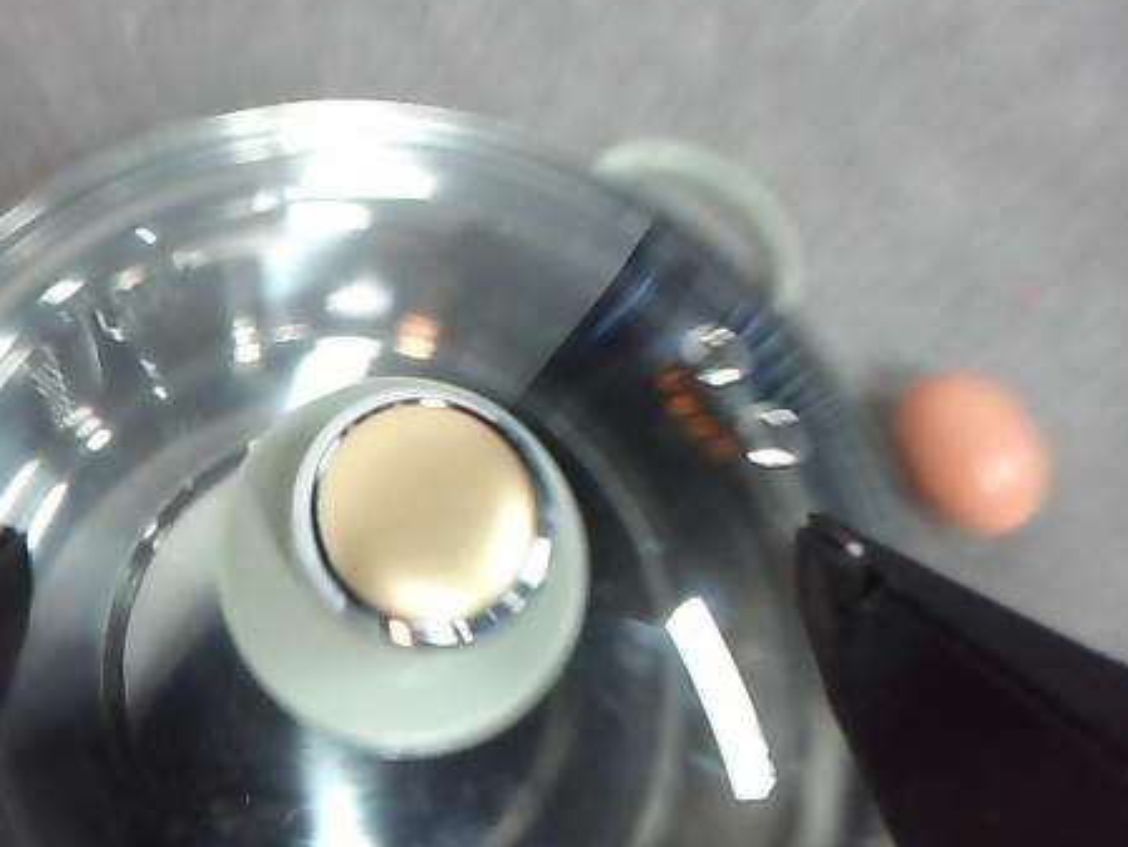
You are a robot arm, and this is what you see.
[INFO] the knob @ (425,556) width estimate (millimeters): 39
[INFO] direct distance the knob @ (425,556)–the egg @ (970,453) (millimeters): 279
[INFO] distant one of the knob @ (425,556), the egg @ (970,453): egg
